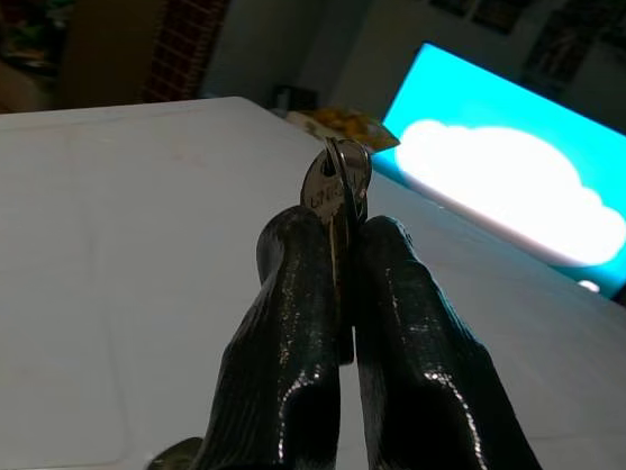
Tell me the distance from the viewpoint to pixel (132, 287).
=> Around 27 cm.
Tell me the distance from the viewpoint to pixel (7, 379).
=> Around 19 cm.
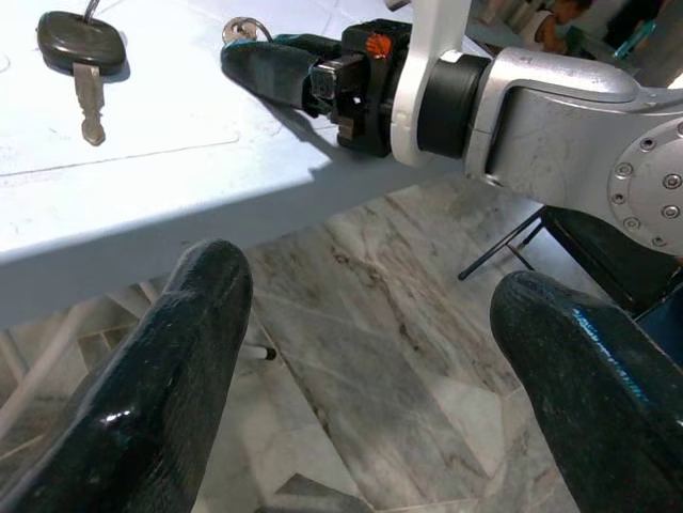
Tell me the distance from the viewpoint to pixel (333, 403).
=> Around 90 cm.
Tell me the distance from the viewpoint to pixel (523, 434).
=> Around 105 cm.
